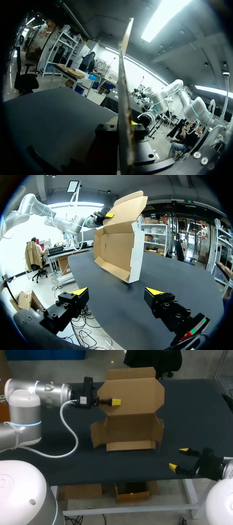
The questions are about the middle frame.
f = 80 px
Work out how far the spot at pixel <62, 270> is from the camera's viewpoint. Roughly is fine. Approximately 130 cm.
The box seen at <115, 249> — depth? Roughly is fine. Approximately 33 cm.
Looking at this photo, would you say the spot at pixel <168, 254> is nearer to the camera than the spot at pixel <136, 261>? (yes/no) No.
